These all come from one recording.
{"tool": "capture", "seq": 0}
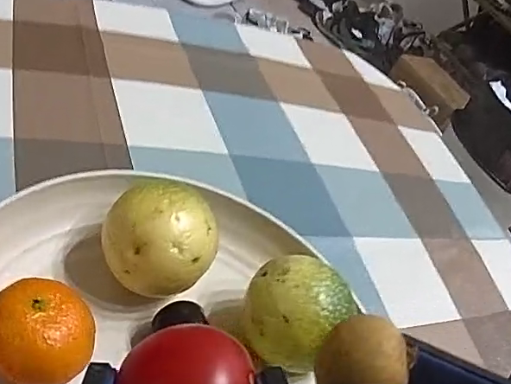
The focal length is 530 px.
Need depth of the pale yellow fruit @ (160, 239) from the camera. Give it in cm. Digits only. 20.2
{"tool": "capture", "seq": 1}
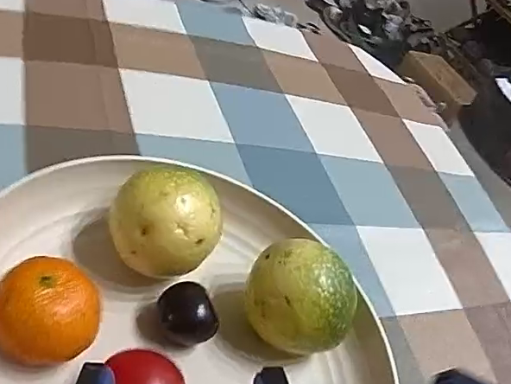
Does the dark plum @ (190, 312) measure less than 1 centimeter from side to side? no
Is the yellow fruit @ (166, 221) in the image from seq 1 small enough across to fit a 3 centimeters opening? no
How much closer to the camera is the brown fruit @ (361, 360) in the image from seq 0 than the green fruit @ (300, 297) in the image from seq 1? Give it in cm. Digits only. 8.2
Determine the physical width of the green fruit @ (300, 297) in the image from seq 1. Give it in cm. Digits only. 5.0
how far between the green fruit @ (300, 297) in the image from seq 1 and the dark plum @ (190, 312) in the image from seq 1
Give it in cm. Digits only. 4.5
